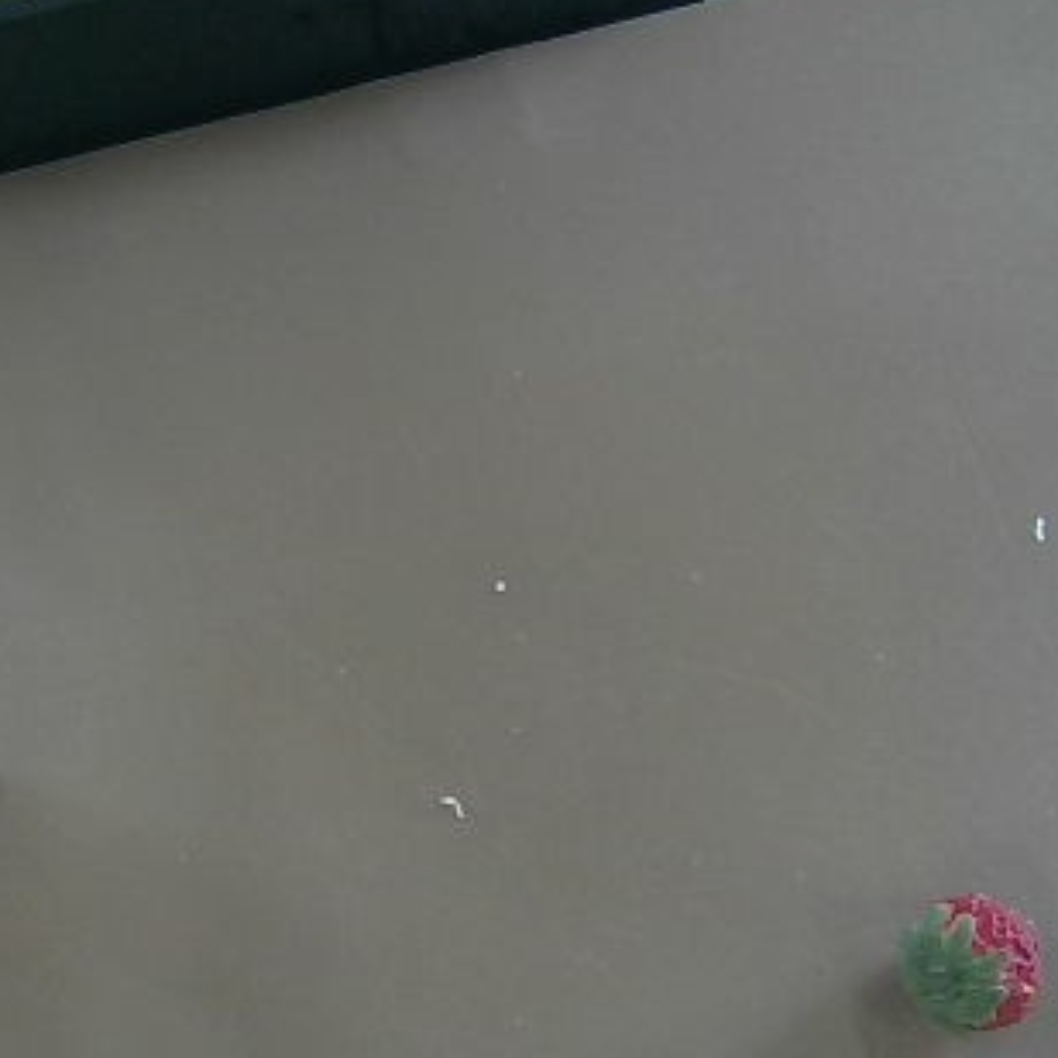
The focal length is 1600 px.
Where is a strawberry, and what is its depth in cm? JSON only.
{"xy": [970, 953], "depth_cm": 36.4}
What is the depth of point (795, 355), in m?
0.46
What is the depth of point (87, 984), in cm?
39.5
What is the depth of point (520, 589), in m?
0.43
